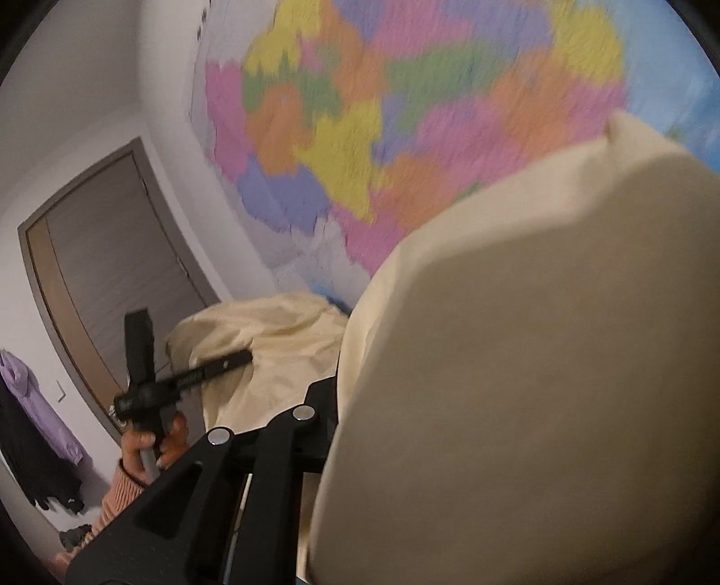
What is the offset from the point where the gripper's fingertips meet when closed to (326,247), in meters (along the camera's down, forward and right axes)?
(-0.104, 0.267, -0.050)

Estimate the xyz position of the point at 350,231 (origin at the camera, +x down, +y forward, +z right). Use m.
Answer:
(-0.077, 0.337, -0.012)

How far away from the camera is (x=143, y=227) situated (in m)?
1.095

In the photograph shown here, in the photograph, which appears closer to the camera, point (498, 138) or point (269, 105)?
point (498, 138)

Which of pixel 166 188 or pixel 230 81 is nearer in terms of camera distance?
pixel 230 81

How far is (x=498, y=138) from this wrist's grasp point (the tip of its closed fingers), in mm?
173

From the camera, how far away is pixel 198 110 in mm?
449

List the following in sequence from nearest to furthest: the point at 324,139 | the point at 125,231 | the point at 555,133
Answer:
1. the point at 555,133
2. the point at 324,139
3. the point at 125,231

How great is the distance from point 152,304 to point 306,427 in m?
1.457

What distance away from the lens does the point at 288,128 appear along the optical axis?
0.296 m

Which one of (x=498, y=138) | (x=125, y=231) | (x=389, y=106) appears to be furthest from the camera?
(x=125, y=231)

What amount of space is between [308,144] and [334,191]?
6.6cm

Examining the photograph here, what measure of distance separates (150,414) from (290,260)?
1.222 feet

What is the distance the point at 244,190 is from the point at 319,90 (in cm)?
33.1

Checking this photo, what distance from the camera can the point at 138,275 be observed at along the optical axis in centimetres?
107.7

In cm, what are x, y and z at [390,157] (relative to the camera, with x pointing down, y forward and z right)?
(-12.3, 22.9, 2.7)

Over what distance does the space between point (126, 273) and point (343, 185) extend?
4.534 feet

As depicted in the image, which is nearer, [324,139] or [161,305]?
[324,139]

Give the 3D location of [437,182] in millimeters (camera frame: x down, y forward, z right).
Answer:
(-93, 213, 64)

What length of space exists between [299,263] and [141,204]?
50.35 inches

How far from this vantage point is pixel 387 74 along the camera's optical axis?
0.173m

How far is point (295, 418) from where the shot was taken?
0.077 m

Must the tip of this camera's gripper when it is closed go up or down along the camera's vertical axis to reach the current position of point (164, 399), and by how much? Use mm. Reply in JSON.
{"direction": "down", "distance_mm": 73}

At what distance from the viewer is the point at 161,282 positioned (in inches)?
45.02

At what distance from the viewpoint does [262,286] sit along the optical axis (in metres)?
0.756

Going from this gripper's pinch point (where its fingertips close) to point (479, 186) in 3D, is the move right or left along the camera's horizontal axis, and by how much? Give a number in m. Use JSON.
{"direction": "right", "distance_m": 0.090}

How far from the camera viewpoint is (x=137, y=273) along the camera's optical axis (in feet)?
3.525
